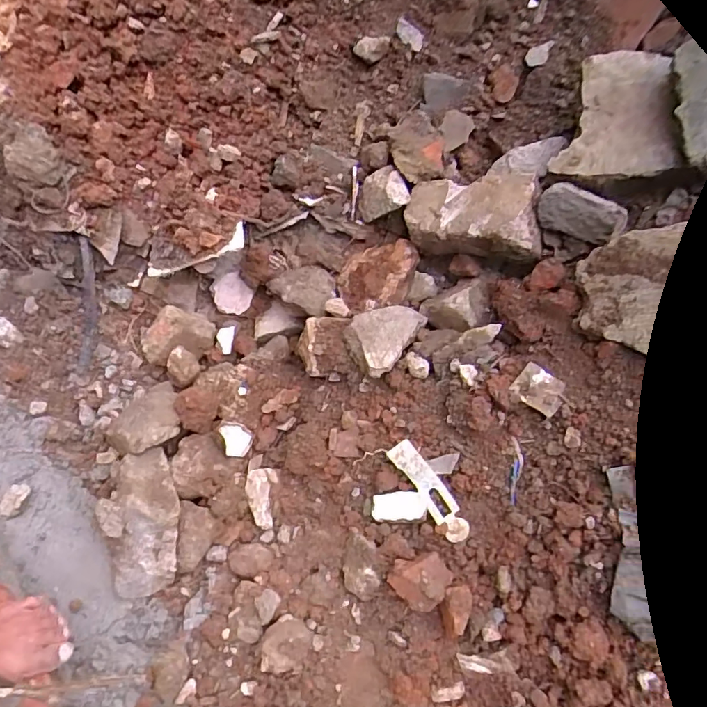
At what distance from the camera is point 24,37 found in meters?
0.94

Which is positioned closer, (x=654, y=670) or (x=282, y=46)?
(x=654, y=670)

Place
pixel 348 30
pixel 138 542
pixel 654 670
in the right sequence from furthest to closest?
pixel 348 30 > pixel 138 542 > pixel 654 670

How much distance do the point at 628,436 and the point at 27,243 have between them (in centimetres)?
104.5

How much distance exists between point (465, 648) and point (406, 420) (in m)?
0.32

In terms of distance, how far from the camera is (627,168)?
71.3cm

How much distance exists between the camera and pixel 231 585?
0.80 m

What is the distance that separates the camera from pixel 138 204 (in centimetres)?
95.2

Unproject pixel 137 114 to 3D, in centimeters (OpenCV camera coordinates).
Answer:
(-39.1, -43.2, 93.7)

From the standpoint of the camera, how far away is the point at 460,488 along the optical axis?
726 millimetres

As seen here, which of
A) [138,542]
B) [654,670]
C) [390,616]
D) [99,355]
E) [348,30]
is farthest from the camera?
[99,355]

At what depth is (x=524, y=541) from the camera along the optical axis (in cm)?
70.0

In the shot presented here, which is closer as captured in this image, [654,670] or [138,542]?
[654,670]

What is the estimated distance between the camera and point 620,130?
0.72m

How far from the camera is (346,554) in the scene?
0.77 m

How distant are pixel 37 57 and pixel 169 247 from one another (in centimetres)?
42.3

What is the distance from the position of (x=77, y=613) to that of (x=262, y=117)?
0.87 m

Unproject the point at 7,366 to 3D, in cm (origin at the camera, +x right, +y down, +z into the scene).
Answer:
(-66.5, 2.5, 99.5)

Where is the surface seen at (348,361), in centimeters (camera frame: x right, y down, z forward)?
(-0.7, 1.3, 81.3)

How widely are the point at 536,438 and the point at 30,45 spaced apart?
1093 mm

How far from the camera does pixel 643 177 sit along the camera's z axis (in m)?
0.71

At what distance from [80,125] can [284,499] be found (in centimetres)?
74.3

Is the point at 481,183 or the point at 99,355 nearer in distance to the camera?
the point at 481,183
